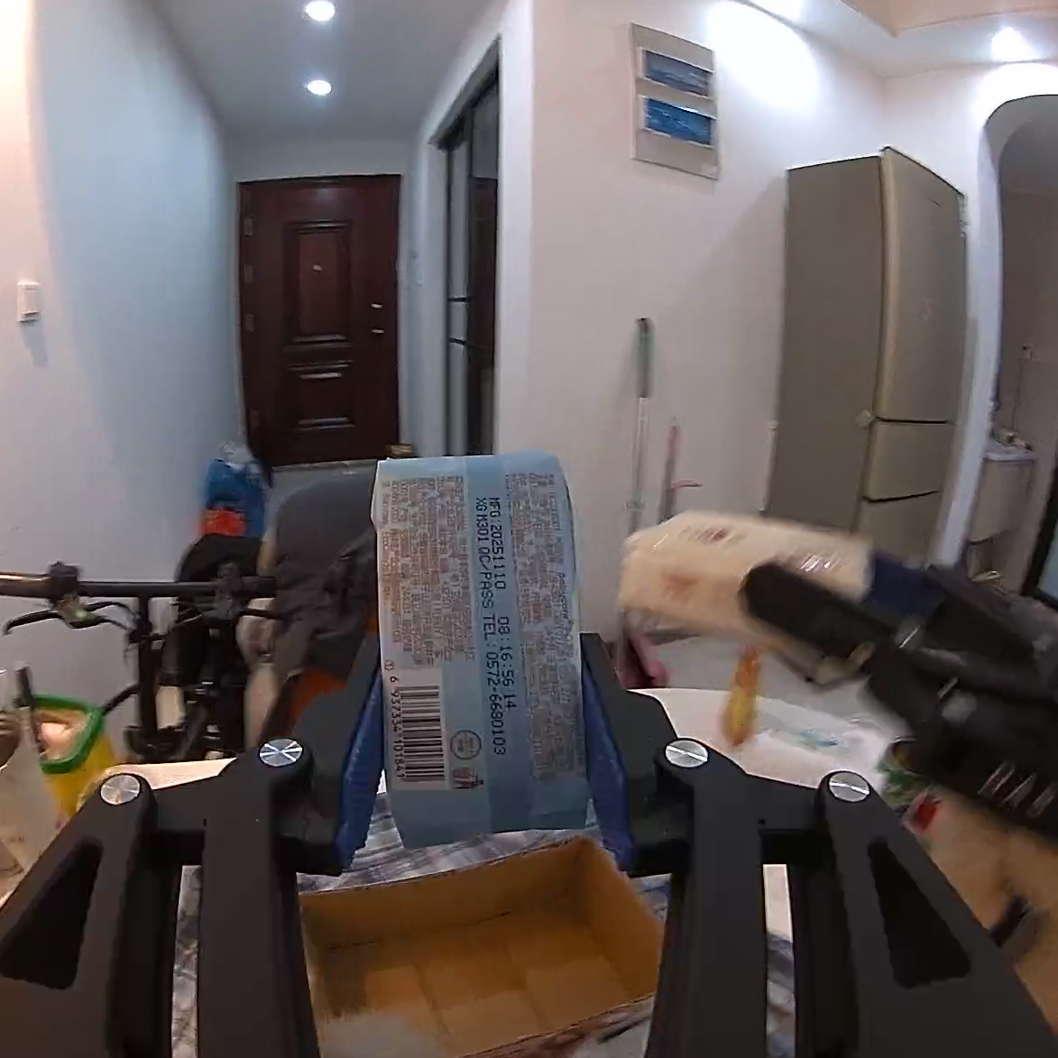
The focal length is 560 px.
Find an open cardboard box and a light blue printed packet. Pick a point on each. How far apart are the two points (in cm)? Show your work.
Open cardboard box: pixel (483, 970), depth: about 29.3 cm
Light blue printed packet: pixel (478, 645), depth: about 10.5 cm
Difference across the image: about 30.6 cm
Depth difference = 29.3 - 10.5 = 18.8 cm
Total distance = sqrt(difference across the image^2 + depth difference^2) = sqrt(30.6^2 + 18.8^2) = 35.9 cm
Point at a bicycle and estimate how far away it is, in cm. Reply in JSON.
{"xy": [122, 609], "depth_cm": 64.3}
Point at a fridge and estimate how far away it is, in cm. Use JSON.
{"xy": [871, 347], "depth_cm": 129.0}
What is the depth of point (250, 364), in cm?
373.3
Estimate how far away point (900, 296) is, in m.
1.17
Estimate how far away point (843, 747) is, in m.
0.41
